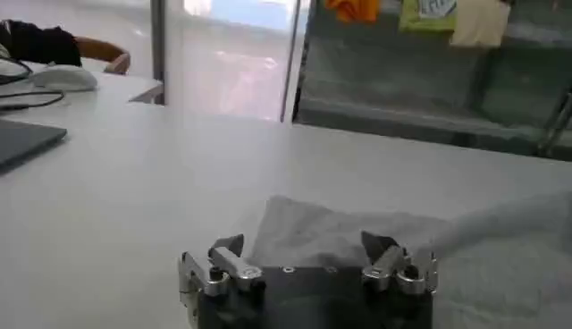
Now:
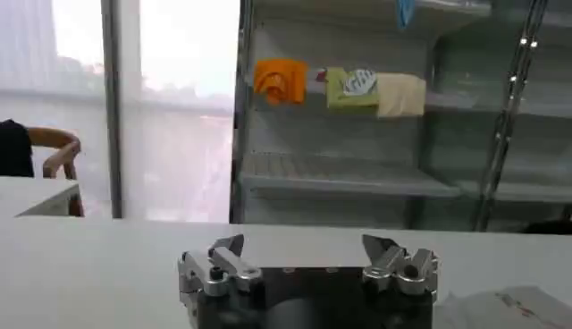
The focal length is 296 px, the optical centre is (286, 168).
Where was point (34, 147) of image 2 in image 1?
[83, 59]
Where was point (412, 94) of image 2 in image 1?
[492, 21]
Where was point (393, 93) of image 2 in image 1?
[472, 18]
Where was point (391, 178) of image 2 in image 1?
[446, 115]
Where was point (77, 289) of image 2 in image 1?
[224, 157]
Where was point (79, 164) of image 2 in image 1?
hidden
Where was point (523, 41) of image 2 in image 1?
out of view
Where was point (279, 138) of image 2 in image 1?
[330, 65]
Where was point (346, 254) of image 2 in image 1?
[447, 161]
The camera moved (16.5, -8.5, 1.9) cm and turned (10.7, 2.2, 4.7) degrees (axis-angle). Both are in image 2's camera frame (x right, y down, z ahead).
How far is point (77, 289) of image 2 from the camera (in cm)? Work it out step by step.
Match in image 1: (224, 157)
Lens distortion: small
With the camera's turn undone = (224, 157) rotated by (-10.7, -2.2, -4.7) degrees = (213, 218)
Disparity in x = 213 − 77 = 136 px
Pixels from centre = 213 − 286 = -73 px
Depth = (focal length × move right − pixels from centre × move ahead) / disparity = (296 × 16.5 − (-73) × 1.9) / 136 = (4884 − (-138.7)) / 136 = 5022.7 / 136 = 36.9 cm
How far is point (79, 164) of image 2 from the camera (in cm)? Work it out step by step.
Match in image 1: hidden, so can't triangulate
Estimated depth ≈ 166.5 cm
